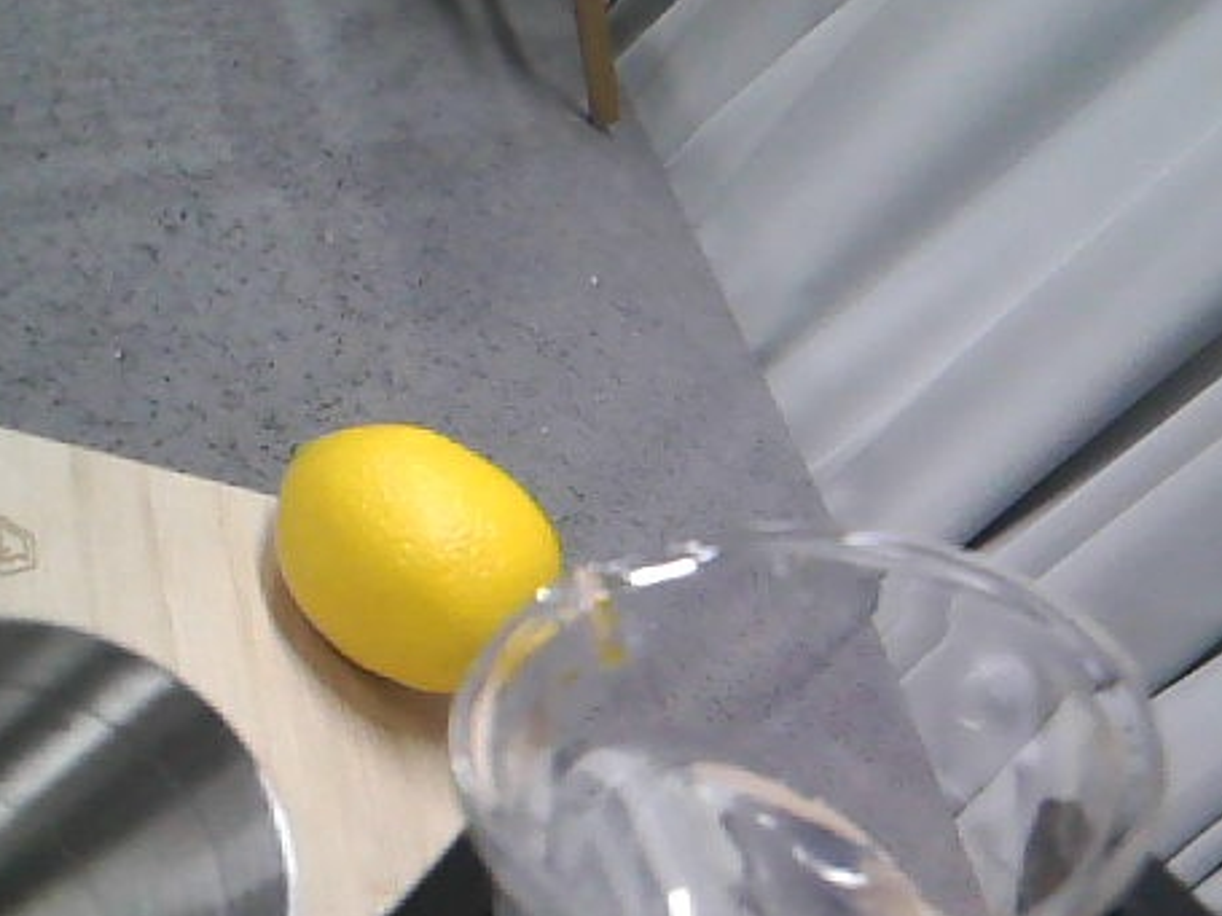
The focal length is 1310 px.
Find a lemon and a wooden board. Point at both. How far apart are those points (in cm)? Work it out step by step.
Lemon: at (406, 543), depth ≈ 33.5 cm
Wooden board: at (151, 557), depth ≈ 34.2 cm
Offset across the image ≈ 6.7 cm
Depth offset = 34.2 − 33.5 = 0.7 cm
Straight-line distance = √(offset across the image² + depth offset²) = √(6.7² + 0.7²) = 6.7 cm
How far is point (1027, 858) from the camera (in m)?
0.108
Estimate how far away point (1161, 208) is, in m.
0.656
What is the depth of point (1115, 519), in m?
0.636
